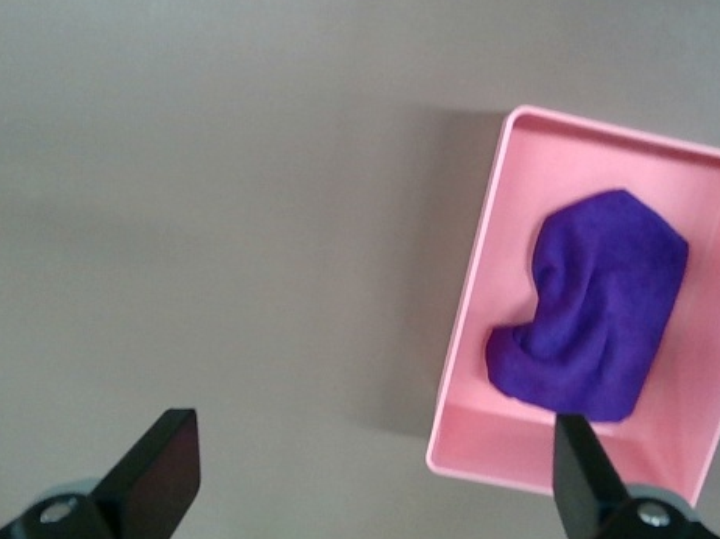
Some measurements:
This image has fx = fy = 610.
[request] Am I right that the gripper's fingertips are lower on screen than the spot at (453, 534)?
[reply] No.
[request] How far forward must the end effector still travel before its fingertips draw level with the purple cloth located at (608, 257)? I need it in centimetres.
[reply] 40.3 centimeters from the fingertips.
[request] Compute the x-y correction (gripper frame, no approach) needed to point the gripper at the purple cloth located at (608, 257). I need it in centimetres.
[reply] Go 19.0 centimeters to the right and 3.6 centimeters down.
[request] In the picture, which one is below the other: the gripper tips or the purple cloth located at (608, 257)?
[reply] In the picture, the gripper tips are below the purple cloth located at (608, 257).
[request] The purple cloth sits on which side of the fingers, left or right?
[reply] That's right.
